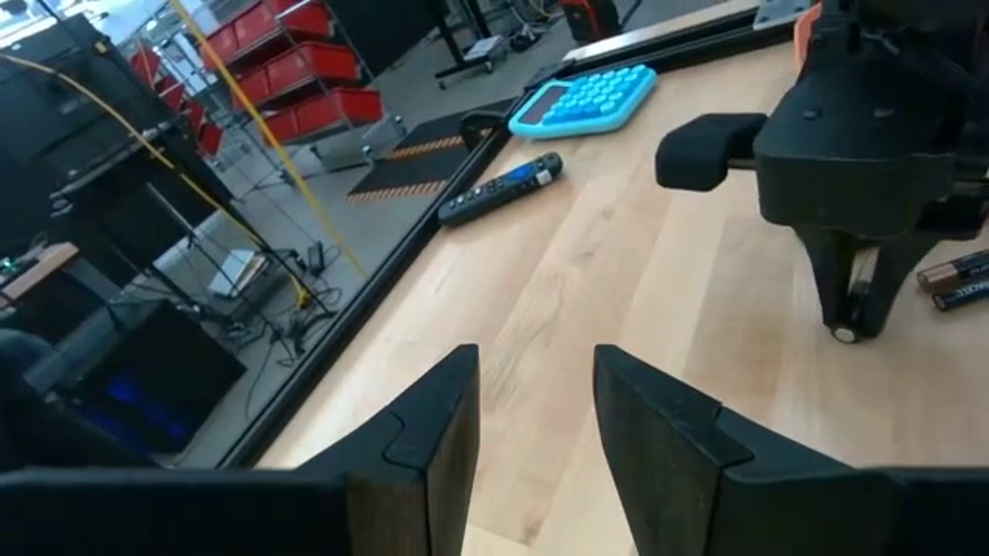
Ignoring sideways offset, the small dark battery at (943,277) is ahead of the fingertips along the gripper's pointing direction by 5.2 inches.
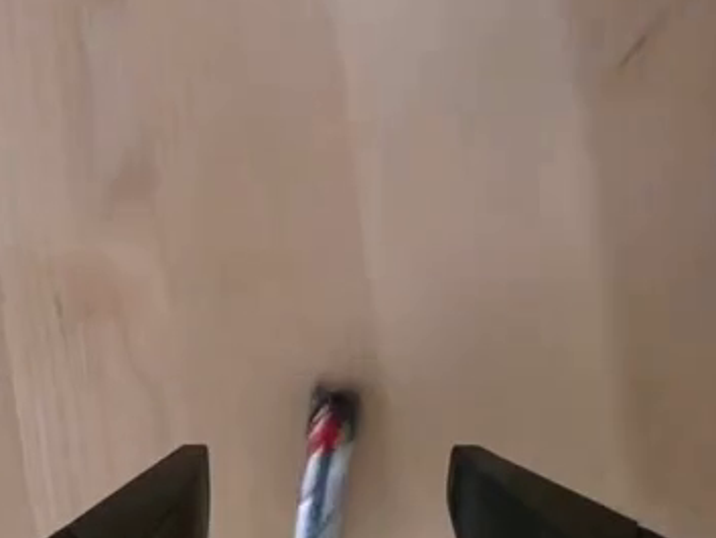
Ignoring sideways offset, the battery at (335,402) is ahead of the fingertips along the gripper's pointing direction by 1.3 inches.
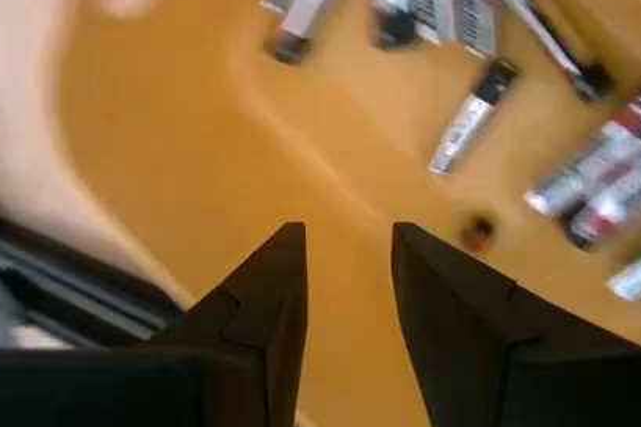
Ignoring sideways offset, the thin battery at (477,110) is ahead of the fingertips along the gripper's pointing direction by 2.4 inches.
